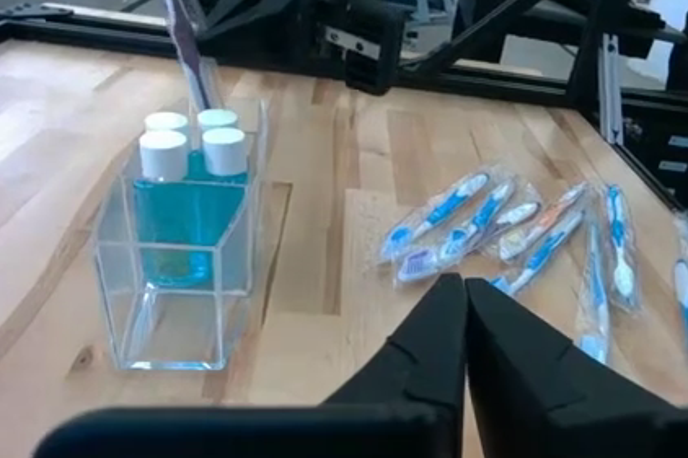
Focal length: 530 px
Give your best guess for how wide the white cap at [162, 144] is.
About 2.1 centimetres
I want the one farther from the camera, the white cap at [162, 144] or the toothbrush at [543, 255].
The toothbrush
